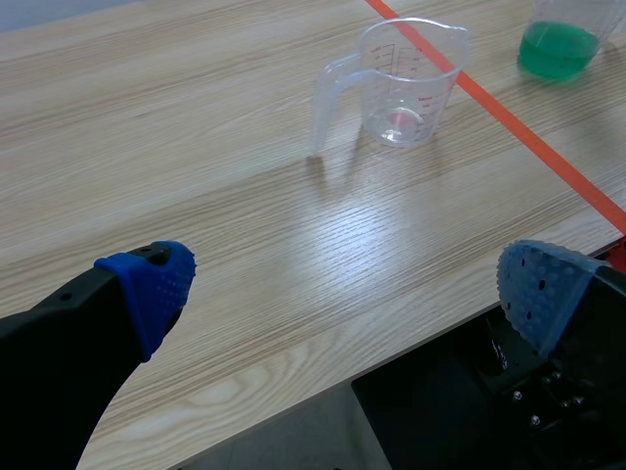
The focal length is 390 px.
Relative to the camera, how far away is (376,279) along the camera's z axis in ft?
0.989

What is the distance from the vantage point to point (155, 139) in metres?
0.392

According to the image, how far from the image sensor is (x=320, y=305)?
291mm

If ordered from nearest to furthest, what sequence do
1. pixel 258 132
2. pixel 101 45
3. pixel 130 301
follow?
1. pixel 130 301
2. pixel 258 132
3. pixel 101 45

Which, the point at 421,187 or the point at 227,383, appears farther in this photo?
the point at 421,187

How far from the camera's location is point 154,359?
10.64 inches

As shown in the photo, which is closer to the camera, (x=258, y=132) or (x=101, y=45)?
(x=258, y=132)

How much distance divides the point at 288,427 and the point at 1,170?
0.773 m

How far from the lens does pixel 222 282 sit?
0.303 metres

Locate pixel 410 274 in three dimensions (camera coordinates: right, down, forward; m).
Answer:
(0.074, 0.025, 0.303)

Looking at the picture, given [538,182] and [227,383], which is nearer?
[227,383]

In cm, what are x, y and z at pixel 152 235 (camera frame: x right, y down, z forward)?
(-14.1, -0.6, 32.9)

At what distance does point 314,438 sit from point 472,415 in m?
0.541

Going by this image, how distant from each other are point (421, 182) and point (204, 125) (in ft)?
0.749

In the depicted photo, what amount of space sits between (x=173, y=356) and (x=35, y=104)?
35.4cm

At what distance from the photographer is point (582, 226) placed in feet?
1.061

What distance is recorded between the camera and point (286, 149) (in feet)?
1.247

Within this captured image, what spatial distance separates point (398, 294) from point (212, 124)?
0.853 ft

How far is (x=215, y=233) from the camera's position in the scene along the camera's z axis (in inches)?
12.91

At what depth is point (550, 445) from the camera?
1.380 feet

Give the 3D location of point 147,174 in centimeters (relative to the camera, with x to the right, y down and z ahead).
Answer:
(-16.2, -6.5, 36.6)

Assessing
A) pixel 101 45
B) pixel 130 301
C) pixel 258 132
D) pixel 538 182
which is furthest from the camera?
pixel 101 45

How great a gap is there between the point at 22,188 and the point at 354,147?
1.045 ft
